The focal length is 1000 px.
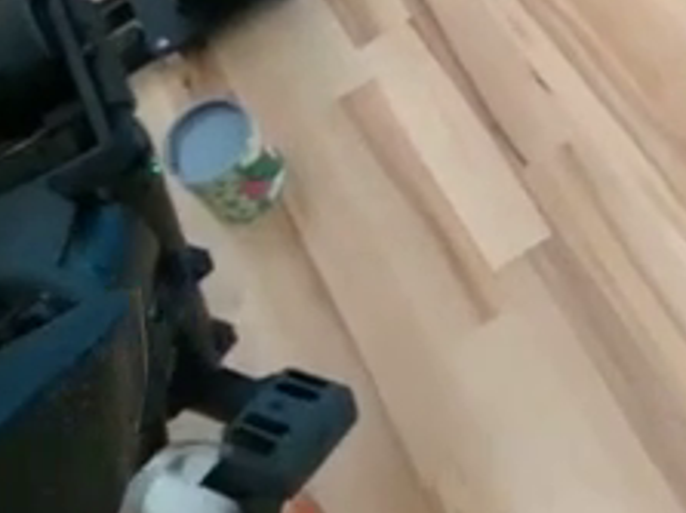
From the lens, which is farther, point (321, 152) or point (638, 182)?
point (321, 152)

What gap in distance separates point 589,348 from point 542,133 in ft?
0.479

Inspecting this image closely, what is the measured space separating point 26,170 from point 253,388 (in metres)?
0.141

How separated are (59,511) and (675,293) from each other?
1.692 ft

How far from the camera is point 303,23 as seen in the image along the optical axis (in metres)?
0.744

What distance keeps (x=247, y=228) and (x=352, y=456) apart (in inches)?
6.96

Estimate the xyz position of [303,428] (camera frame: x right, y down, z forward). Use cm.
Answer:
(-1.6, 6.9, 41.5)

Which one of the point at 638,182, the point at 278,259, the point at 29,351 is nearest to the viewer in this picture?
the point at 29,351

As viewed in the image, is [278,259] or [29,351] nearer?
[29,351]

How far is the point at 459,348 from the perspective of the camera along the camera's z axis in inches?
23.21

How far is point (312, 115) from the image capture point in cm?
70.3

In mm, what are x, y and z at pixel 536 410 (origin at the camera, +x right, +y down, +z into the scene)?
(107, 83, 559)

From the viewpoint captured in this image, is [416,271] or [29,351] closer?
[29,351]

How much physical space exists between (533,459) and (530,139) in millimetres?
202

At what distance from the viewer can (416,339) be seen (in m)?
0.602

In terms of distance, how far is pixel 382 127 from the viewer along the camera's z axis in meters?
0.676

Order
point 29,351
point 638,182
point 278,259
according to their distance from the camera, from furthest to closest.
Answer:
point 278,259 > point 638,182 > point 29,351

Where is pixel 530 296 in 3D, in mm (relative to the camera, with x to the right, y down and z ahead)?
(110, 22, 588)

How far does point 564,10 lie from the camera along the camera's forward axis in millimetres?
666

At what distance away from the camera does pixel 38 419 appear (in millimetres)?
81

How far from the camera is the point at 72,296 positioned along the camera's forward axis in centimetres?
32.2

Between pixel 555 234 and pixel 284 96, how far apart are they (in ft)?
0.760

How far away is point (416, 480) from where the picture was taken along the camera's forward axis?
566 millimetres
